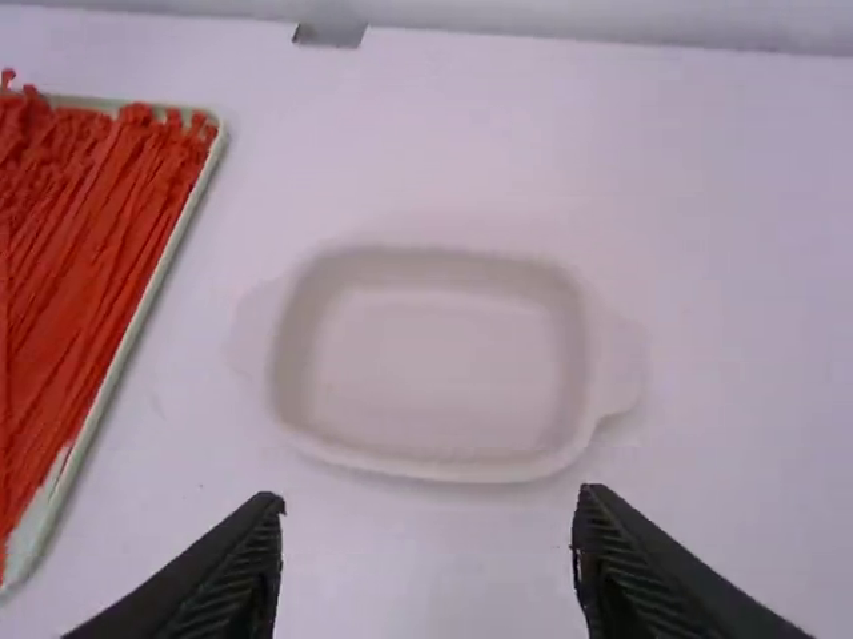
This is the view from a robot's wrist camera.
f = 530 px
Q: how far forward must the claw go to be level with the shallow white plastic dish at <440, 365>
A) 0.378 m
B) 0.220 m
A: B
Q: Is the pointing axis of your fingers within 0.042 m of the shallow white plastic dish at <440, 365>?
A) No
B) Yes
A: A
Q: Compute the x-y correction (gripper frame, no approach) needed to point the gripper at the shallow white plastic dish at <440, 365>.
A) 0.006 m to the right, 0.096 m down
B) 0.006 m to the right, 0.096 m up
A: A
